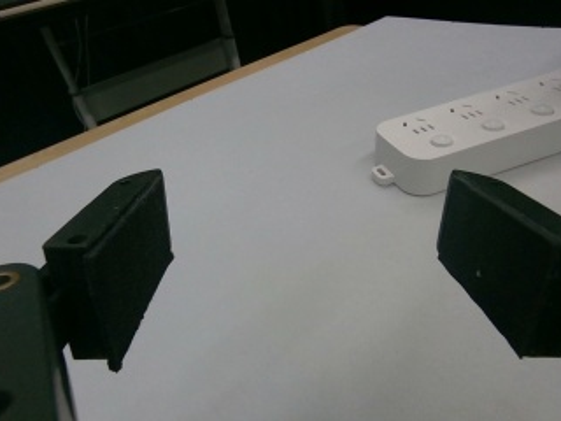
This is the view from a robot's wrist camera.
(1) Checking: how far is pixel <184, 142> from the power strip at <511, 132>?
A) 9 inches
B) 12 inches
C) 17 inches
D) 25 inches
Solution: B
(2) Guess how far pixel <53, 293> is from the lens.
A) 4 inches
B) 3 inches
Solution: B
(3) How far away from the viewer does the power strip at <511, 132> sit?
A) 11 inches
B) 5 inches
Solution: A
